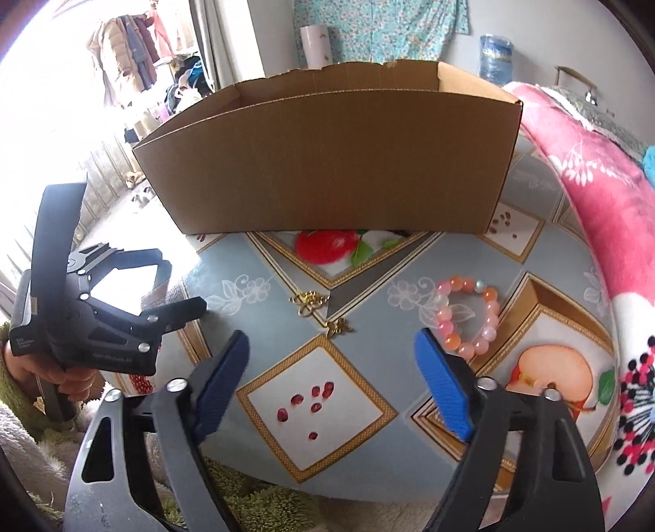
What's the range from the camera to point [425, 214] in m?
=> about 0.176 m
Give the depth of point [285, 69] relative to the camera. I need it in m.
=> about 1.455 m
I want to know how far point [516, 187] is from the camera. I need it in m.
=> about 0.207 m
How far is point [329, 385] from me, looking through this camera in m?
=> about 0.130 m
